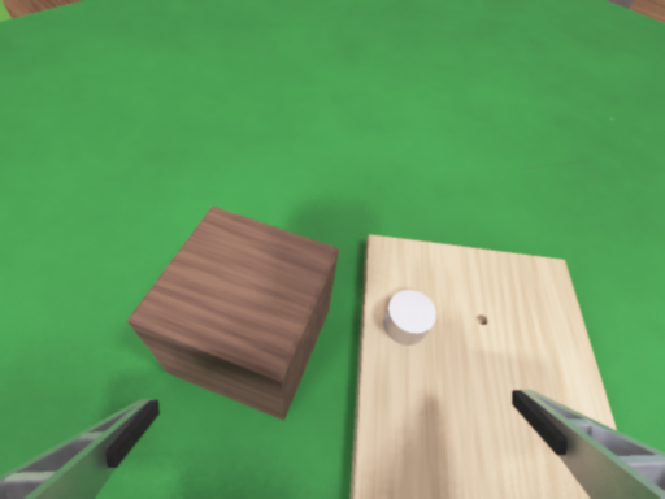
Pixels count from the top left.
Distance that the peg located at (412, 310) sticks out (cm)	1.3 centimetres
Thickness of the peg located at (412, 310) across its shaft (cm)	1.9 centimetres
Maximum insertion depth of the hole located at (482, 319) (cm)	0.4 centimetres
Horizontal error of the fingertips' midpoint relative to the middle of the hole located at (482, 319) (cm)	8.1 centimetres
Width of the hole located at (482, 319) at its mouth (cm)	0.5 centimetres
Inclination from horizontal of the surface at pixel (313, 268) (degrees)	0 degrees
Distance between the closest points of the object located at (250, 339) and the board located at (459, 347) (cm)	1.5 centimetres
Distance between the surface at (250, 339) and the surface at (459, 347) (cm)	9.0 centimetres
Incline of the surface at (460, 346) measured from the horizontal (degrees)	0 degrees
